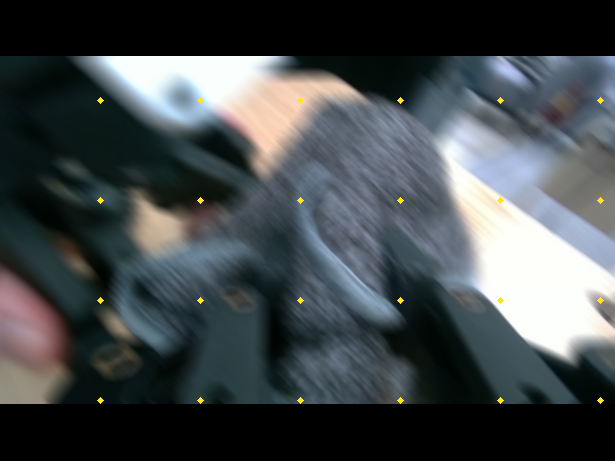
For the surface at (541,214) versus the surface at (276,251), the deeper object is the surface at (541,214).
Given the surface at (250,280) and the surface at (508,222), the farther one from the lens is the surface at (508,222).
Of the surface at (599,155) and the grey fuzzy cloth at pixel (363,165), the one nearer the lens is the grey fuzzy cloth at pixel (363,165).
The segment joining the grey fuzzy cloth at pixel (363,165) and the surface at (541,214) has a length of 1662 millimeters.
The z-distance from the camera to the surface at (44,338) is 79 millimeters.
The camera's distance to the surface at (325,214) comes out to 84 millimeters.
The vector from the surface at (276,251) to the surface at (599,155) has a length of 1587 millimeters.
